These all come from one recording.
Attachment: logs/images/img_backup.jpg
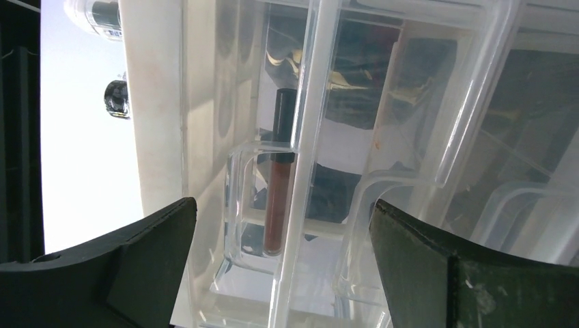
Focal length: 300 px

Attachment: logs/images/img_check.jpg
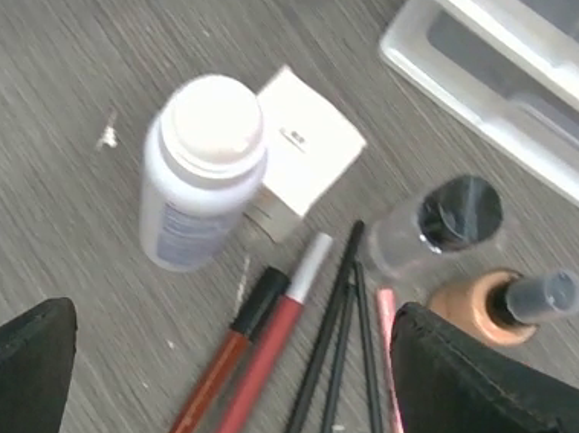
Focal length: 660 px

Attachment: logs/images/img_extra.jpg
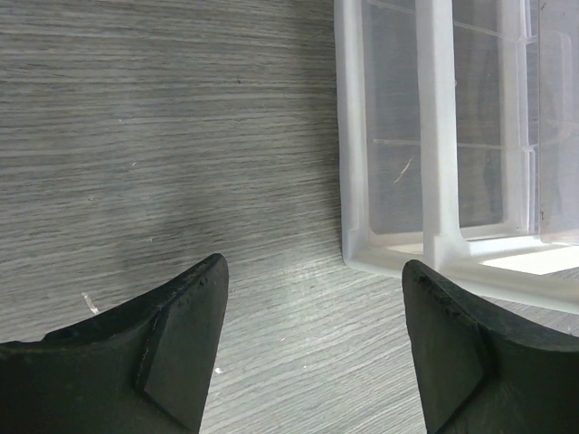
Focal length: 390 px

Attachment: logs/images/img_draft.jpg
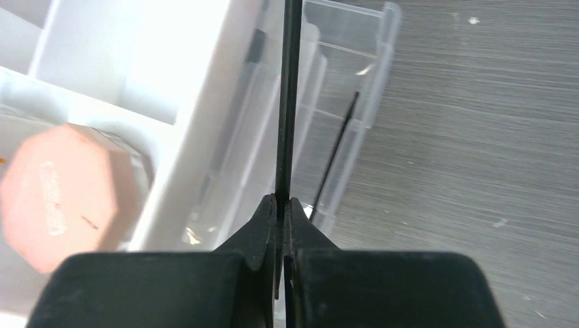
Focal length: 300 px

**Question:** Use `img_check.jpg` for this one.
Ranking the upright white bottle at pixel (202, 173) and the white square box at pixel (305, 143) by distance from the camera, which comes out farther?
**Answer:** white square box

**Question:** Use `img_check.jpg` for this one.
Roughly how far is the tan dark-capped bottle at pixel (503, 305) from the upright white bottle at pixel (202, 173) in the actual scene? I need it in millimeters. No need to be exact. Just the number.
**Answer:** 167

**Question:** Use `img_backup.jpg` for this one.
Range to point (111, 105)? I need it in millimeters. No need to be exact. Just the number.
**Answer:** 257

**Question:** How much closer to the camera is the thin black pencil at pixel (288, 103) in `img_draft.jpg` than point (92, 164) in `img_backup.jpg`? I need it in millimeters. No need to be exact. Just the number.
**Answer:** 709

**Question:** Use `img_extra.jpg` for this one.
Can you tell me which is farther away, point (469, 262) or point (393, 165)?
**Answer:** point (393, 165)

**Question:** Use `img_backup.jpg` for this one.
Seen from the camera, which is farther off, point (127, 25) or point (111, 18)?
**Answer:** point (111, 18)

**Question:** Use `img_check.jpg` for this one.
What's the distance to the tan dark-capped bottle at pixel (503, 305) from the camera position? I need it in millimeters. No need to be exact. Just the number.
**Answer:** 304

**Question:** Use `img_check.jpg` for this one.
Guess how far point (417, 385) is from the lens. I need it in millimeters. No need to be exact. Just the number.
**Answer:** 129

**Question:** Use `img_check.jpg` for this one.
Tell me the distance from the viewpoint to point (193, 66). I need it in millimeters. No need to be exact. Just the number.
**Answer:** 365

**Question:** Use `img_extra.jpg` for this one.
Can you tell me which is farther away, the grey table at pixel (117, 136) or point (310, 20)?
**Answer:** point (310, 20)

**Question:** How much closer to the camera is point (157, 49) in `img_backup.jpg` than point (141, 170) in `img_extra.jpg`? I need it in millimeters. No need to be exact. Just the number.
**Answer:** 29

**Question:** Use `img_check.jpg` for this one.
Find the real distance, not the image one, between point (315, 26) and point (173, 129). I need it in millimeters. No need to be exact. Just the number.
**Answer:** 211

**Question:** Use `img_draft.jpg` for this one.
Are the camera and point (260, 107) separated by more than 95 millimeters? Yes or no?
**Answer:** Yes

